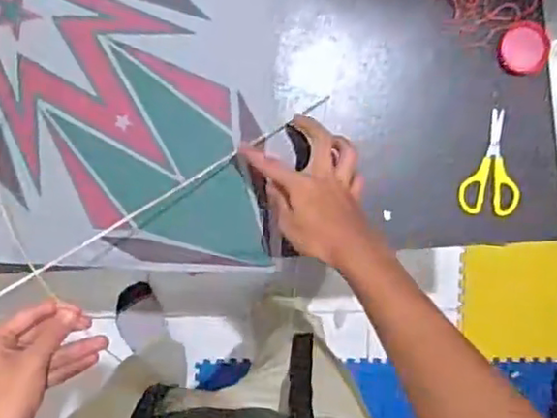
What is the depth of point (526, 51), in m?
0.693
